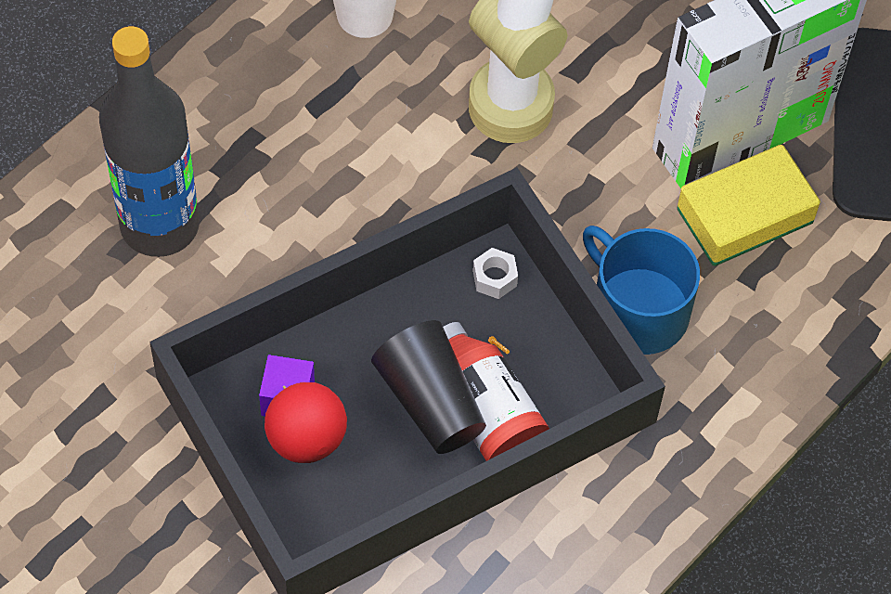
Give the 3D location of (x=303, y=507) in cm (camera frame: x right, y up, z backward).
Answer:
(-12.6, -18.8, -207.4)

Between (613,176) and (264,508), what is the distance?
47.9 centimetres

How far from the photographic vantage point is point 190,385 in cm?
204.8

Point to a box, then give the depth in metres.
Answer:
[750,79], 2.118 metres

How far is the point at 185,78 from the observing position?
229.2 cm

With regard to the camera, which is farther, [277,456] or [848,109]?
[848,109]

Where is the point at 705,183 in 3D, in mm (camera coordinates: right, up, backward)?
(247, 108, -2203)

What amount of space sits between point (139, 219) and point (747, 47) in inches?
22.62

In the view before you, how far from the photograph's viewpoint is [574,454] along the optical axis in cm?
208.0

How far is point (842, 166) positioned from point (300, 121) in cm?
52.9

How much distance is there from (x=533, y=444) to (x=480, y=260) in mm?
223

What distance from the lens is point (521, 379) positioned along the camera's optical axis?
2.14 metres

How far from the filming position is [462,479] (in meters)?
2.01

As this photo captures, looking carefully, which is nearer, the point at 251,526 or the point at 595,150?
the point at 251,526

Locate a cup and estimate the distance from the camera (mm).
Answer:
(431, 385), 2024 mm

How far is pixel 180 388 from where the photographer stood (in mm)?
2047

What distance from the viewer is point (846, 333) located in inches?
85.64

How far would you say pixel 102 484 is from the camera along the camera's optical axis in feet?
6.83

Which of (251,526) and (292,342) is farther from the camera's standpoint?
(292,342)
